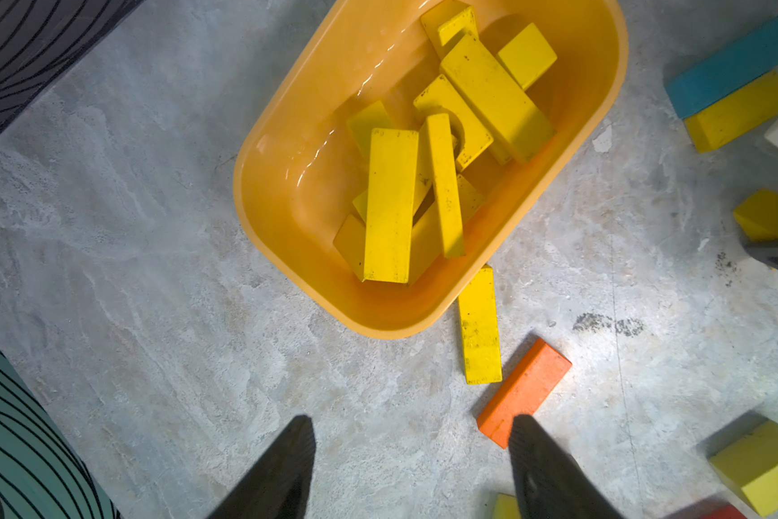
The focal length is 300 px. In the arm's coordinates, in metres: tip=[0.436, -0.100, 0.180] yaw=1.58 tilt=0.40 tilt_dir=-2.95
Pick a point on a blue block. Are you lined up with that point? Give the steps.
Blue block: pixel (702, 78)
Spot straight below the gripper: (423, 322)
Offset right in the image ≈ 0.201 m
Offset up in the image ≈ 0.157 m
Image right, in the arm's axes = (cos(yaw), sin(yaw)) = (cos(1.58), sin(1.58)) = (-0.009, 1.000)
Image up, in the arm's axes = (-sin(yaw), cos(yaw)) = (-1.000, -0.009)
Move = offset right × image right + offset up × image up = 0.201 × (-0.009, 1.000) + 0.157 × (-1.000, -0.009) = (-0.159, 0.200) m
New position = tip + move = (0.436, -0.100) + (-0.159, 0.200) = (0.277, 0.100) m
Distance to move = √((-0.159)² + 0.200²) = 0.256 m
Lined up (within 0.02 m)? 0.256 ≥ 0.02, so no
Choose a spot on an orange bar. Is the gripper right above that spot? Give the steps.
Orange bar: pixel (538, 373)
Spot straight below the gripper: (423, 322)
Offset right in the image ≈ 0.091 m
Offset up in the image ≈ -0.054 m
Image right, in the arm's axes = (cos(yaw), sin(yaw)) = (cos(1.58), sin(1.58)) = (-0.009, 1.000)
Image up, in the arm's axes = (-sin(yaw), cos(yaw)) = (-1.000, -0.009)
Move = offset right × image right + offset up × image up = 0.091 × (-0.009, 1.000) + (-0.054) × (-1.000, -0.009) = (0.053, 0.091) m
New position = tip + move = (0.436, -0.100) + (0.053, 0.091) = (0.489, -0.009) m
Distance to move = √(0.053² + 0.091²) = 0.105 m
Lined up (within 0.02 m)? 0.105 ≥ 0.02, so no
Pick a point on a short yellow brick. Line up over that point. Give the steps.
Short yellow brick: pixel (477, 309)
Spot straight below the gripper: (423, 322)
Offset right in the image ≈ 0.041 m
Offset up in the image ≈ -0.005 m (as if seen from straight overhead; perspective puts the point's pixel above the landing spot)
Image right, in the arm's axes = (cos(yaw), sin(yaw)) = (cos(1.58), sin(1.58)) = (-0.009, 1.000)
Image up, in the arm's axes = (-sin(yaw), cos(yaw)) = (-1.000, -0.009)
Move = offset right × image right + offset up × image up = 0.041 × (-0.009, 1.000) + (-0.005) × (-1.000, -0.009) = (0.005, 0.041) m
New position = tip + move = (0.436, -0.100) + (0.005, 0.041) = (0.441, -0.059) m
Distance to move = √(0.005² + 0.041²) = 0.041 m
Lined up before the move (within 0.02 m)? 0.041 ≥ 0.02, so no
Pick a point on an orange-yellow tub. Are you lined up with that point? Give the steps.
Orange-yellow tub: pixel (369, 58)
Spot straight below the gripper: (423, 322)
Offset right in the image ≈ -0.043 m
Offset up in the image ≈ 0.178 m
Image right, in the arm's axes = (cos(yaw), sin(yaw)) = (cos(1.58), sin(1.58)) = (-0.009, 1.000)
Image up, in the arm's axes = (-sin(yaw), cos(yaw)) = (-1.000, -0.009)
Move = offset right × image right + offset up × image up = -0.043 × (-0.009, 1.000) + 0.178 × (-1.000, -0.009) = (-0.178, -0.045) m
New position = tip + move = (0.436, -0.100) + (-0.178, -0.045) = (0.258, -0.145) m
Distance to move = √((-0.178)² + (-0.045)²) = 0.184 m
Lined up (within 0.02 m)? 0.184 ≥ 0.02, so no
